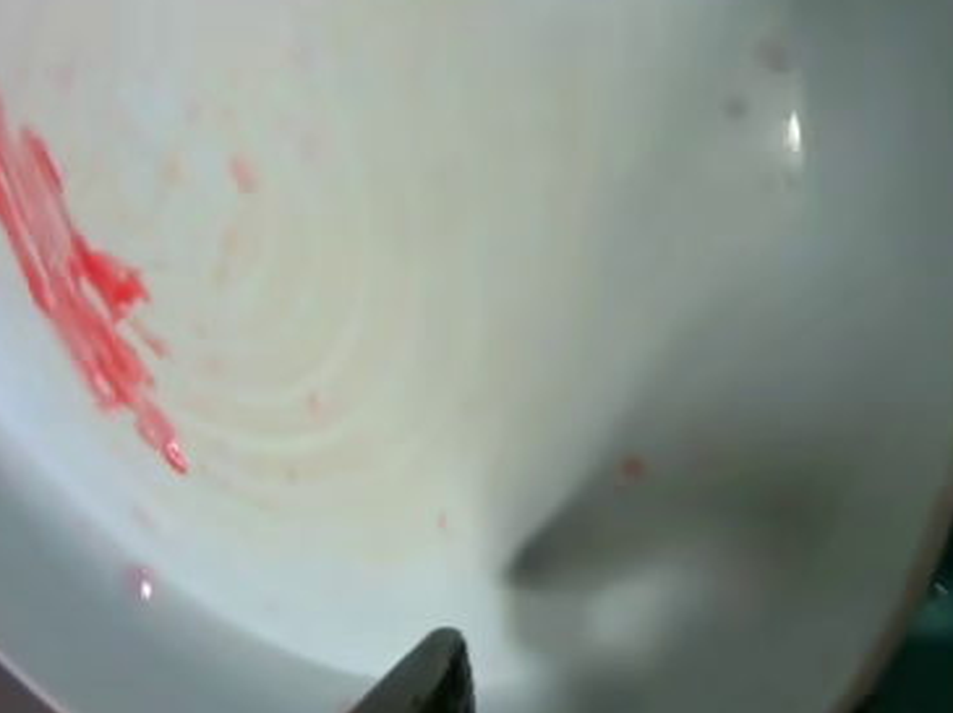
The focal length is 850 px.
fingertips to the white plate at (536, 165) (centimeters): 6
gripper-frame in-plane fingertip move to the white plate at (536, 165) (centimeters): 1 to the left, 5 up
